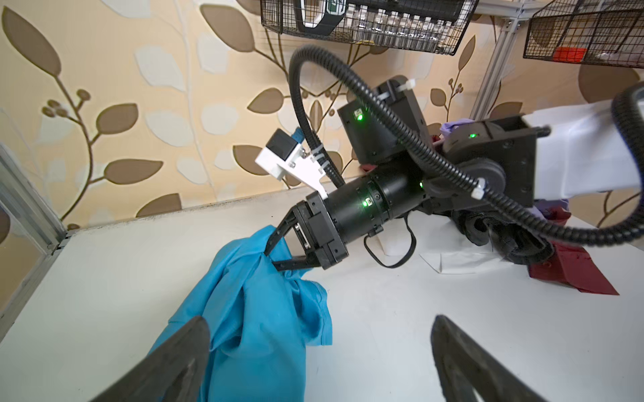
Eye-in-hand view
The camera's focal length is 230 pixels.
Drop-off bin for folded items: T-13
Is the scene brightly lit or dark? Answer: Brightly lit
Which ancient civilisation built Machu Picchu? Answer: Machu Picchu was built by the Inca civilisation.
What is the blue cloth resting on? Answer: The blue cloth is resting on a white table.
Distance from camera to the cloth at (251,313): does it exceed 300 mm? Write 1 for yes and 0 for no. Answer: 0
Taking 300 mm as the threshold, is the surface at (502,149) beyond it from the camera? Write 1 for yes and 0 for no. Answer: 0
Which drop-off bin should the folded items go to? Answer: T-13
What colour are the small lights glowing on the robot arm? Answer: Green
